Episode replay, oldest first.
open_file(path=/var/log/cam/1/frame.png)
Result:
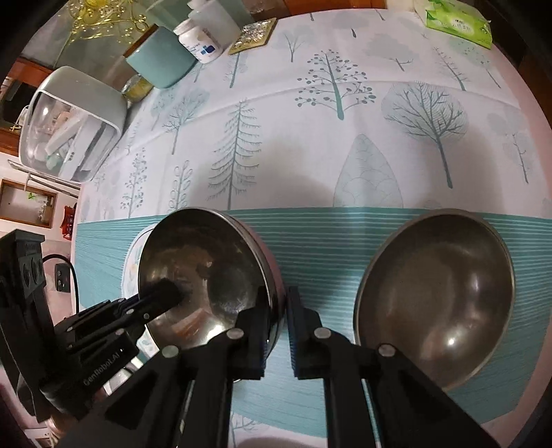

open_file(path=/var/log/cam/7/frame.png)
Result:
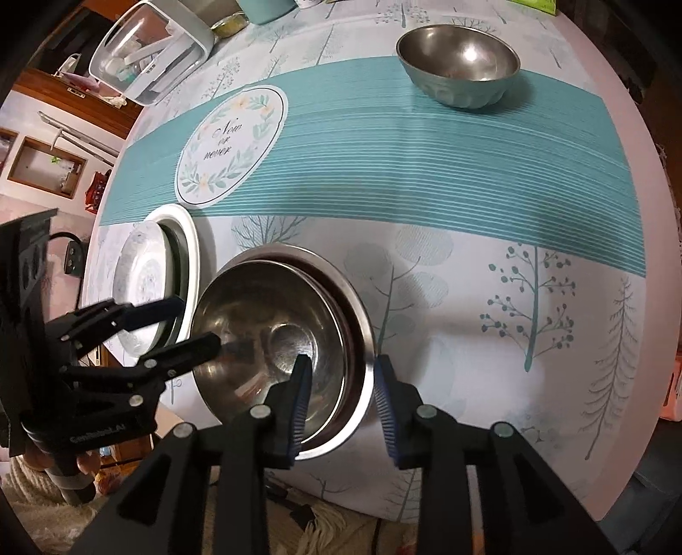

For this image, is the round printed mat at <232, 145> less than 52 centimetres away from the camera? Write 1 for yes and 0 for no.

1

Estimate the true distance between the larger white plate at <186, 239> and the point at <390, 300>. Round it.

The distance is about 23 centimetres.

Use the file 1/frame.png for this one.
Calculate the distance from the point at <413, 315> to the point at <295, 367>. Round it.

Around 9 centimetres.

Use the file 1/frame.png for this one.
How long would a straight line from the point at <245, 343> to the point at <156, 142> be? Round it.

Estimated: 34 centimetres.

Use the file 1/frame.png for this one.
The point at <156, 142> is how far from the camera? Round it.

Estimated at 28 centimetres.

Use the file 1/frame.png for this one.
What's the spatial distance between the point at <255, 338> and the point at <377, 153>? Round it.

17 centimetres or so.

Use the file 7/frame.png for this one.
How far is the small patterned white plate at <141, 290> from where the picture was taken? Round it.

Estimated at 29 centimetres.

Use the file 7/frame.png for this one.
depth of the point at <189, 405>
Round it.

26 centimetres, roughly.

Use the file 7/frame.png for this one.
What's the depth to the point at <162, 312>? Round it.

It's about 17 centimetres away.

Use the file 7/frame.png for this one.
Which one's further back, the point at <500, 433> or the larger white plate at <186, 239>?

It's the larger white plate at <186, 239>.

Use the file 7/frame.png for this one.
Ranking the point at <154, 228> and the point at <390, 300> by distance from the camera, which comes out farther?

Probably the point at <154, 228>.

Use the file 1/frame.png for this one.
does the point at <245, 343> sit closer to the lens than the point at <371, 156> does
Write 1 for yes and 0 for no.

1

